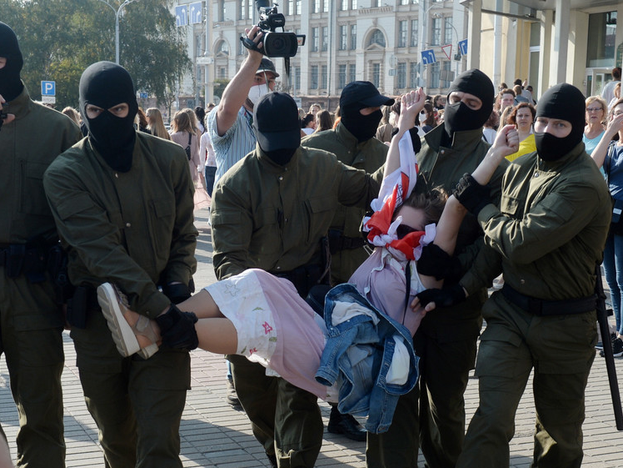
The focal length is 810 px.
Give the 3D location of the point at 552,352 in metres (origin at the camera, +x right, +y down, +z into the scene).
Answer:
(1.19, 0.58, 3.98)

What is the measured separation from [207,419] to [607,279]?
403 centimetres

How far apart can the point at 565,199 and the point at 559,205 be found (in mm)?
44

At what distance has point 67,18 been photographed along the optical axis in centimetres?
5296

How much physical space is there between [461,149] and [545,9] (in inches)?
1005

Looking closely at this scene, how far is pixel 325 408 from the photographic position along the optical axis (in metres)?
5.84

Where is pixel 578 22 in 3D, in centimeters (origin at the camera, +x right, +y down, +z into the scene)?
(909, -721, 2745)

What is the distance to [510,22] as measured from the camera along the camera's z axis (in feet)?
103

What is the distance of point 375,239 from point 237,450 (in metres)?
1.71

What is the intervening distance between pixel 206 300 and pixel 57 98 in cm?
4800

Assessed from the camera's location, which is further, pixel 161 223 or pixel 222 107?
pixel 222 107

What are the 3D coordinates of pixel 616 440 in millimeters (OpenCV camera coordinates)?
(1974, 1336, 5209)

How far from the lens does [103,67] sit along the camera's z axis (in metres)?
3.79

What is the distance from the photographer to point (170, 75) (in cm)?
5623

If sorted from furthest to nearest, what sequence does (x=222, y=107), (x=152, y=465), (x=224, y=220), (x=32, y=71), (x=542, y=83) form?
(x=32, y=71) > (x=542, y=83) > (x=222, y=107) > (x=224, y=220) > (x=152, y=465)

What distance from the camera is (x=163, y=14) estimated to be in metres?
56.1

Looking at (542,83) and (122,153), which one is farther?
(542,83)

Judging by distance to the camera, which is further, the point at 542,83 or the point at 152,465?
the point at 542,83

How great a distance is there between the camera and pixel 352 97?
5240 millimetres

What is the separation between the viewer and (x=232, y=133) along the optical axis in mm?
5917

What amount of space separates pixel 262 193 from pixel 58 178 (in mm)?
1082

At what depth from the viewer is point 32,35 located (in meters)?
51.6

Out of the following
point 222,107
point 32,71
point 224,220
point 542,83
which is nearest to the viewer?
point 224,220
